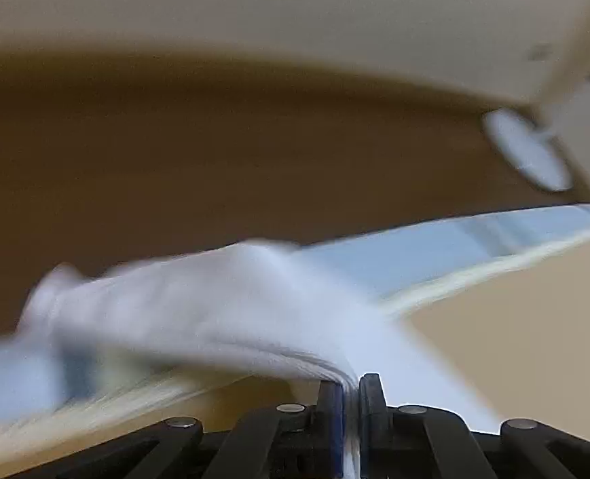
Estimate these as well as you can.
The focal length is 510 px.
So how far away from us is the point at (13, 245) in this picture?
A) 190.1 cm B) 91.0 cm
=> B)
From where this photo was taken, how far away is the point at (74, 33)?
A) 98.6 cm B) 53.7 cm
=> A)
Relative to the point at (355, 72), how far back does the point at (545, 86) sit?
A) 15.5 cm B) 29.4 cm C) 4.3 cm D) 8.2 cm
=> B)
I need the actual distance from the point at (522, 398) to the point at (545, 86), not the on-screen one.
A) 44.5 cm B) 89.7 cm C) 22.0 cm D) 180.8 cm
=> D)
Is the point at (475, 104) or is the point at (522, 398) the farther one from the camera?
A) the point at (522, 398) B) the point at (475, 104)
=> B)
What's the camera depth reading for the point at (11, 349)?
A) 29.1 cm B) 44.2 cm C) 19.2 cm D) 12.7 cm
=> C)
